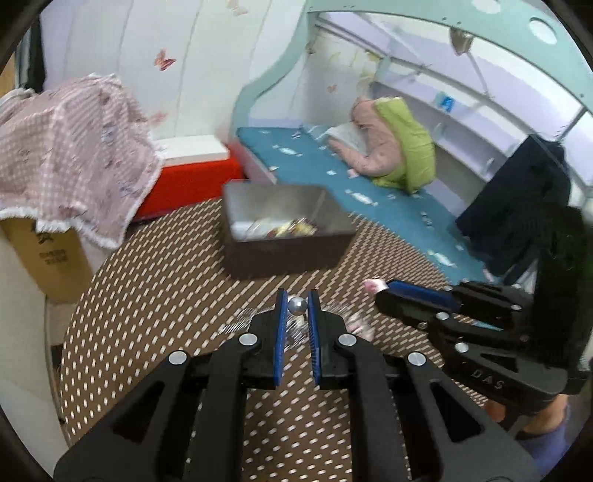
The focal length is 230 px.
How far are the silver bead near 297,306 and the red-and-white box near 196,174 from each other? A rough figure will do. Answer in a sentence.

That's roughly 115 cm.

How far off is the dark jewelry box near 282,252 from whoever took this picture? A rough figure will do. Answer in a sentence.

Its depth is about 23 cm.

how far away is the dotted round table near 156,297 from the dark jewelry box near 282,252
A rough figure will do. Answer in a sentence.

I get 14 cm.

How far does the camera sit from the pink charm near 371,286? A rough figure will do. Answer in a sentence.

The depth is 15 cm.

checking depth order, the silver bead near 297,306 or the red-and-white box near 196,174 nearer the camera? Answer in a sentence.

The silver bead is nearer the lens.

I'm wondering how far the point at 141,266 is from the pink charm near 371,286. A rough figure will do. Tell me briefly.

Around 23 cm.

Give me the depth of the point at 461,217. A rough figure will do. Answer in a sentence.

It's about 105 cm away.

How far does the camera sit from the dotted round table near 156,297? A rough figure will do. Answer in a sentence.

The dotted round table near 156,297 sits about 20 cm away.

